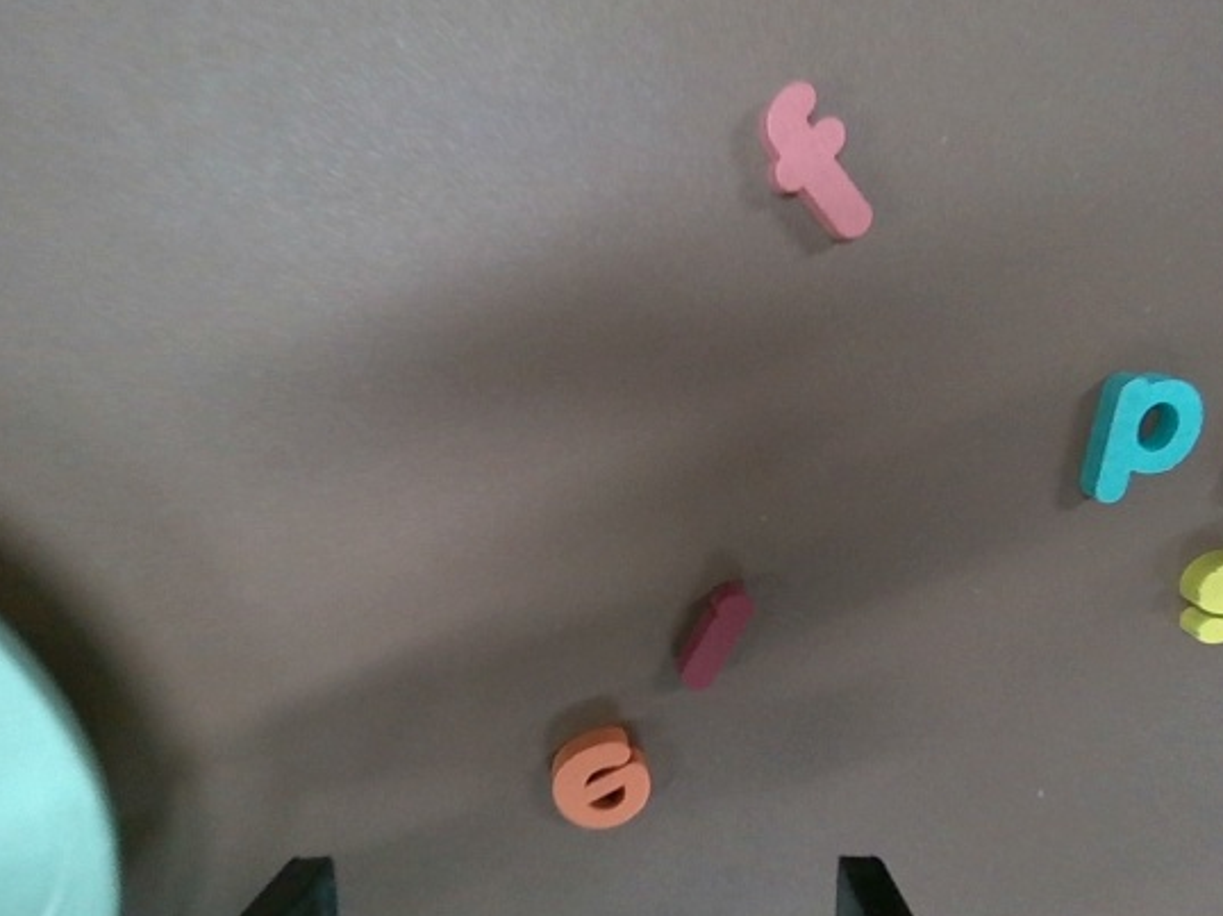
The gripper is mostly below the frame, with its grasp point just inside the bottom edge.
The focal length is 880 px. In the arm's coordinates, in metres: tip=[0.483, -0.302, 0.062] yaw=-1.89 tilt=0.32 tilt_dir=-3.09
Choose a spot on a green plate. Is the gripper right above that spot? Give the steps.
Green plate: at (12, 848)
Where the gripper would land: (570, 698)
Error right in the image: about -0.132 m
Error up in the image: about -0.019 m
Image right, in the arm's axes = (cos(yaw), sin(yaw)) = (cos(-1.89), sin(-1.89)) = (-0.314, -0.949)
Image up, in the arm's axes = (-sin(yaw), cos(yaw)) = (0.949, -0.314)
Move = error right * image right + error up * image up = -0.132 * (-0.314, -0.949) + (-0.019) * (0.949, -0.314) = (0.023, 0.131) m
Goal = tip + move = (0.483, -0.302) + (0.023, 0.131) = (0.506, -0.171) m
Distance to move = sqrt(0.023^2 + 0.131^2) = 0.133 m
Lined up (within 0.02 m)? 0.133 >= 0.02, so no
